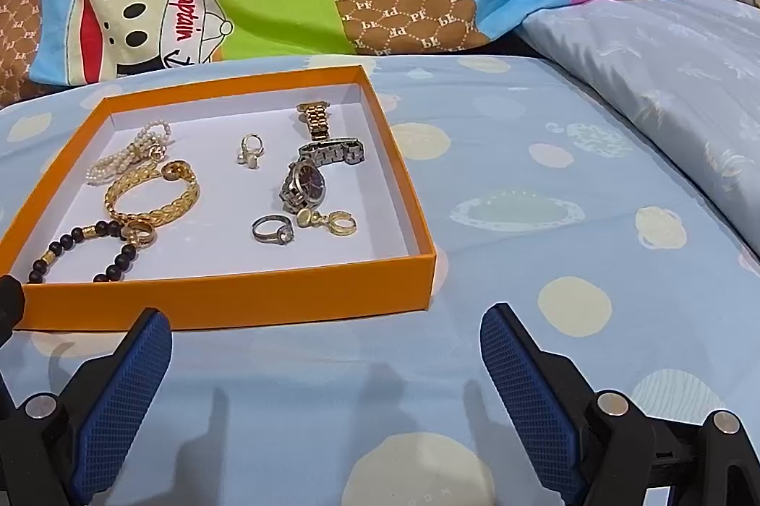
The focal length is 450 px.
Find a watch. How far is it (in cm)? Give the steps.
Position in the image: (301, 188)
Opposite edges: (291, 163), (310, 207)
Size in pixels = sqrt((310 - 291)^2 + (207 - 163)^2) = 48 px
Physical size: about 2.6 cm
Distance = focal length * physical size / size in pixels = 450 * 2.6 / 48 = 24.4 cm
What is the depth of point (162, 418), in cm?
14.5
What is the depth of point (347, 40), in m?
0.452
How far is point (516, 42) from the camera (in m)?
0.445
